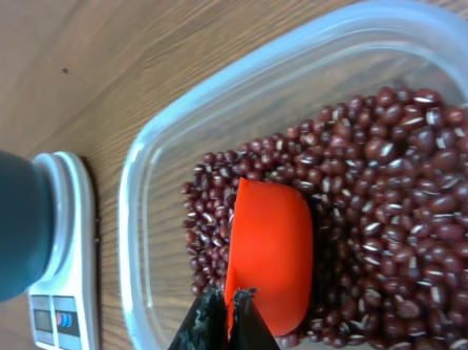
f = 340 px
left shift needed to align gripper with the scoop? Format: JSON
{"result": false}

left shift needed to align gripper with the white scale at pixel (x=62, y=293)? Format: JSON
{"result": true}

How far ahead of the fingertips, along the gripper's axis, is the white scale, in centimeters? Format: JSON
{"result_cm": 19.6}

